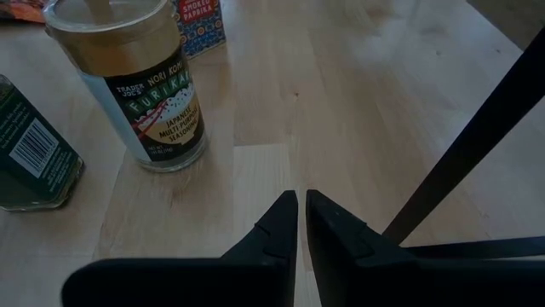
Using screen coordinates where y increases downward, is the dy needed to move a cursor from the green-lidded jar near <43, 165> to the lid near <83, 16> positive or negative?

Negative.

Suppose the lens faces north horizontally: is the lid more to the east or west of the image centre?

West.

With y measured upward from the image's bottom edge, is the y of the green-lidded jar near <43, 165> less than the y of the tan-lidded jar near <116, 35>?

Yes.

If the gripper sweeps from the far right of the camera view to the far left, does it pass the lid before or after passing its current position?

After.

